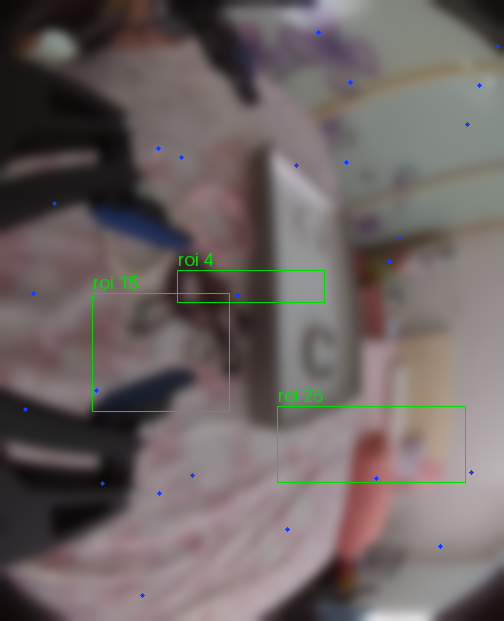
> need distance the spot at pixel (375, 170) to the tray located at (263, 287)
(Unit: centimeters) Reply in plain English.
141.2 centimeters or so.
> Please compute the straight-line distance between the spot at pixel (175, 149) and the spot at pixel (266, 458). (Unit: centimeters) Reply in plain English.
About 32.2 centimeters.
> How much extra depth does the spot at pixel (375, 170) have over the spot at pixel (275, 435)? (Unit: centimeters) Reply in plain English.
The spot at pixel (375, 170) is farther by 88.5 centimeters.
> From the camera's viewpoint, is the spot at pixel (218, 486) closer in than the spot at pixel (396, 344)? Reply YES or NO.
YES
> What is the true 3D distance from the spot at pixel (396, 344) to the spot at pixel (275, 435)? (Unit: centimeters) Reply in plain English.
I get 202.8 centimeters.
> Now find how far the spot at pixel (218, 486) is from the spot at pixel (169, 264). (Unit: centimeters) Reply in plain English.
19.2 centimeters
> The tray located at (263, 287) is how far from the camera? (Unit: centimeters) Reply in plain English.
It's roughly 21.5 centimeters from the lens.
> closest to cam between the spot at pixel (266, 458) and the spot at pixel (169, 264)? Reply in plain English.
The spot at pixel (169, 264), by the look of it.
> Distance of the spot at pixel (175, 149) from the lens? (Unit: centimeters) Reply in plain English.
I'd estimate 18.5 centimeters.
